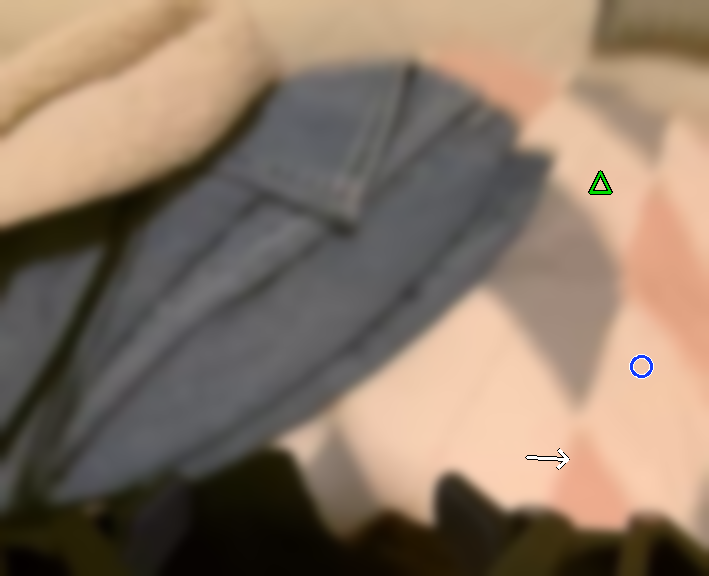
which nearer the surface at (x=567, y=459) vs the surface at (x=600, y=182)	The surface at (x=567, y=459)
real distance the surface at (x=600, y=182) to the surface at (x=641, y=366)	15.1cm
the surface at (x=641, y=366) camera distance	28.6cm
